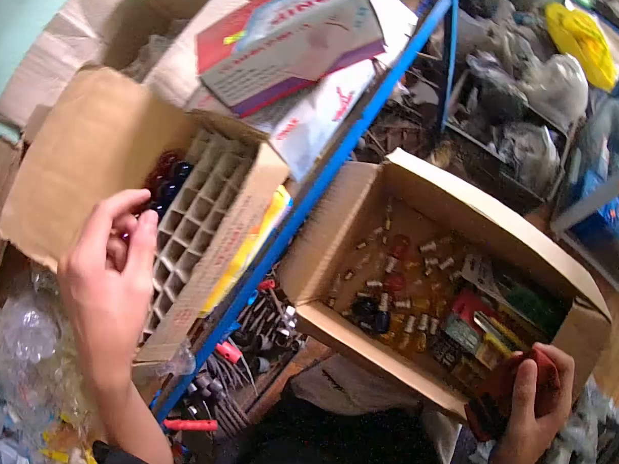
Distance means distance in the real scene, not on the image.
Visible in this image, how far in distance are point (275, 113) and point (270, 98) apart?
0.02 m

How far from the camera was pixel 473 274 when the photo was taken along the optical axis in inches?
13.70

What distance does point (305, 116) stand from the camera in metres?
0.31

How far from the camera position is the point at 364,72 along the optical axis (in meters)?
0.36

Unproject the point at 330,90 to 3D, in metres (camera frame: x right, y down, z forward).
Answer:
(0.027, -0.152, 0.310)

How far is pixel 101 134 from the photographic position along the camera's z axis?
0.29 metres

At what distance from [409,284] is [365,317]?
0.07 meters

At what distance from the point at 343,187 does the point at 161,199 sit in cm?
20.7

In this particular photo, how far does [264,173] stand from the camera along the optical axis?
0.917ft

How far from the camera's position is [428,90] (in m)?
1.05

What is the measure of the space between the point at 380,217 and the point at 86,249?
0.36 meters

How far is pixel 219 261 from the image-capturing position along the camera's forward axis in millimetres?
284

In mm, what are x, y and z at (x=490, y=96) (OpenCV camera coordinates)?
(624, -464, 853)

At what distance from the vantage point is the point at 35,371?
0.30m

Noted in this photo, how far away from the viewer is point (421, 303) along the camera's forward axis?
0.40 metres

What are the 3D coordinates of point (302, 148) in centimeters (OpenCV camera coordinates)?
(-0.6, -9.3, 33.7)
